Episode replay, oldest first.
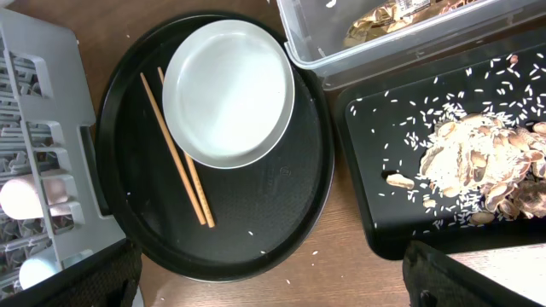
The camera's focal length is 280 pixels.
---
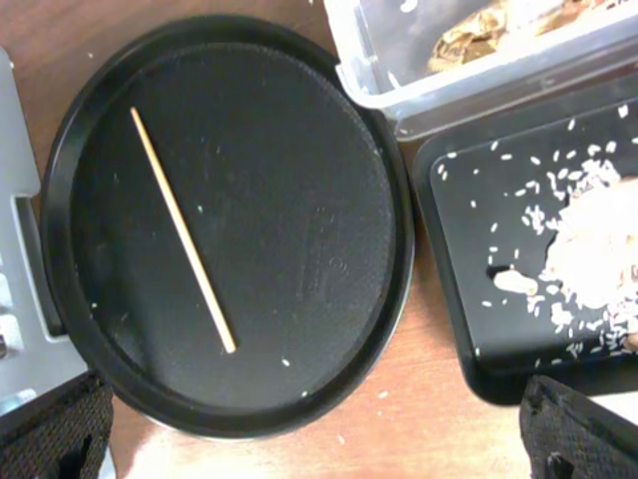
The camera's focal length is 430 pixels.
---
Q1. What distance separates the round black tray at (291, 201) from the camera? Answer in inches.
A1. 14.2 inches

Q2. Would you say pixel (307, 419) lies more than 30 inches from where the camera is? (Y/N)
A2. N

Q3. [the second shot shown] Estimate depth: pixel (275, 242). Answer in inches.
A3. 14.4 inches

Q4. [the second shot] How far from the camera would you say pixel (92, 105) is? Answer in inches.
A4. 15.9 inches

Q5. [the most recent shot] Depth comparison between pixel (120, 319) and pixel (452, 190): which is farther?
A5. pixel (120, 319)

